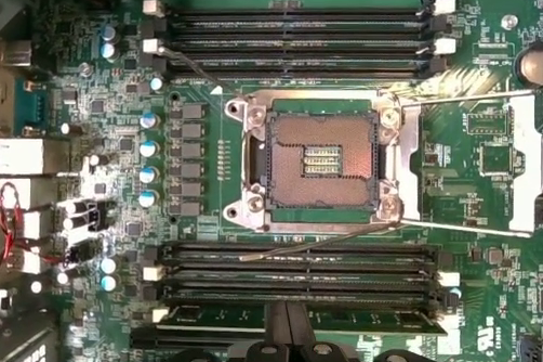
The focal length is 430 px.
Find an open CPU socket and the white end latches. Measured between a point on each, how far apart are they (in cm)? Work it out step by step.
Open CPU socket: at (318, 159), depth ~ 22.8 cm
White end latches: at (155, 274), depth ~ 21.2 cm
Gap in the image plane ~ 10.1 cm
Depth gap = 22.8 - 21.2 = 1.6 cm
Total distance = sqrt(gap in the image plane**2 + depth gap**2) = sqrt(10.1**2 + 1.6**2) = 10.2 cm
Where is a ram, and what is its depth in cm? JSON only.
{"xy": [374, 320], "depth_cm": 20.7}
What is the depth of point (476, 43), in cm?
22.6
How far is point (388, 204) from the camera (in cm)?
22.2
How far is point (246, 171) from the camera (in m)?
0.227
